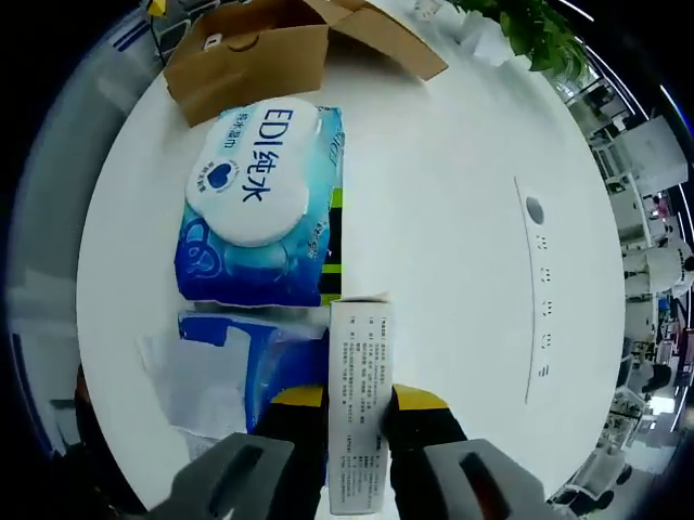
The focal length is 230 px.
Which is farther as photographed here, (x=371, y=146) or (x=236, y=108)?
(x=371, y=146)

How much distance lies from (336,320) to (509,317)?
0.199m

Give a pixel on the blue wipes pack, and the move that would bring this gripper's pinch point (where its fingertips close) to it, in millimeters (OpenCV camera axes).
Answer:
(260, 206), offset (-59, -91, -27)

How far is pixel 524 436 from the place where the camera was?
0.198m

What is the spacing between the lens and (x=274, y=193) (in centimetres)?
10.3

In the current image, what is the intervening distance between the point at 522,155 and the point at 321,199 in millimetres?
324

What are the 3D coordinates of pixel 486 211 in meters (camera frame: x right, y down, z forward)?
(0.135, -0.072, 0.209)

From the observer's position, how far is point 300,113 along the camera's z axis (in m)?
0.116

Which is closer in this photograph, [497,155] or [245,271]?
[245,271]

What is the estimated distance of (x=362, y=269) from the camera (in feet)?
0.581

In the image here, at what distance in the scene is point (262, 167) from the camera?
4.06 inches

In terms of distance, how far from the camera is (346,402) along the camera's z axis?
8.6 cm

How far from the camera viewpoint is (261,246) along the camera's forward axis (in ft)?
0.343

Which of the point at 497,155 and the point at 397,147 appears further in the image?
the point at 497,155

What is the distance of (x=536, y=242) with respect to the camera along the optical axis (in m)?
0.224

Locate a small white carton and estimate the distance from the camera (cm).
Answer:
(359,406), 8.6 cm

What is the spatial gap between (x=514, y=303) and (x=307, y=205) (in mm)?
225

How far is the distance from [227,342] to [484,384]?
225 millimetres

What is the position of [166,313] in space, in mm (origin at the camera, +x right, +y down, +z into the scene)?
(-163, 29, 141)
